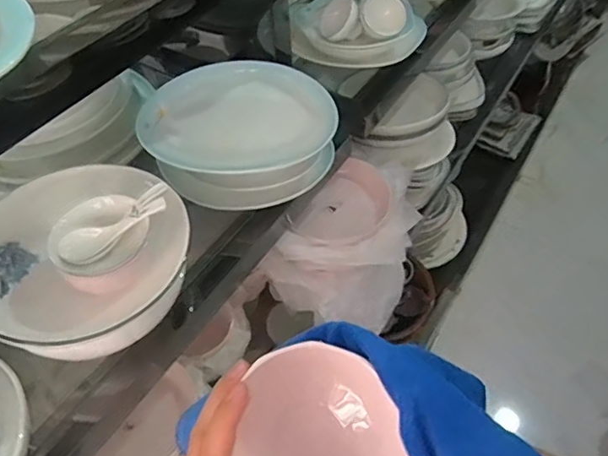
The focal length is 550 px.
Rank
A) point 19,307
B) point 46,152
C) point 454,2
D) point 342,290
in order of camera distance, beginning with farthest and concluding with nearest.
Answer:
point 454,2 → point 342,290 → point 46,152 → point 19,307

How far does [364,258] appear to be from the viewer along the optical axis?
0.941 meters

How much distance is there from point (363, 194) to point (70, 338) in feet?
1.976

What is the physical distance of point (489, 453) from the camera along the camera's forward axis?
1.060ft

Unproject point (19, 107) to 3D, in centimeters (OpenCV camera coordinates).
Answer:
(-80.3, -33.9, 147.1)

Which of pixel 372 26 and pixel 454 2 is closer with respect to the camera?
pixel 372 26

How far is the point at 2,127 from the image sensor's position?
145.3 centimetres

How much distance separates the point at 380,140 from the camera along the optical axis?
3.768 feet

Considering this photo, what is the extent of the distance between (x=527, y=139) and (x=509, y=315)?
2.450 feet

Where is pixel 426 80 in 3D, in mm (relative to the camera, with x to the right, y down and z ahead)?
(282, -341, 1250)

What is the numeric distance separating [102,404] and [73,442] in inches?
2.45

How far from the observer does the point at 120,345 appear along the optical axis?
0.631m

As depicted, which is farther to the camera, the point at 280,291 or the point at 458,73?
the point at 458,73

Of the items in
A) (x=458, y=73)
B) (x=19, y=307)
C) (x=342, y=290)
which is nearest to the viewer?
(x=19, y=307)

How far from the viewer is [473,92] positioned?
151.1 centimetres

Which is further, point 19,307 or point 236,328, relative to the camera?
point 236,328

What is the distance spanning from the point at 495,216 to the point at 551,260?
0.261 metres

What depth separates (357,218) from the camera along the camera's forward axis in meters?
1.001

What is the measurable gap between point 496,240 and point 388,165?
1.332 meters

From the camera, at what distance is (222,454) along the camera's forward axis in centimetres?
32.2

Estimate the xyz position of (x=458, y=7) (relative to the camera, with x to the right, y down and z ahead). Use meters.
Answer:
(0.382, -0.546, 1.326)

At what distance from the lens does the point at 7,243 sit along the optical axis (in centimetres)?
67.8

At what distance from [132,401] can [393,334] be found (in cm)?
88.1
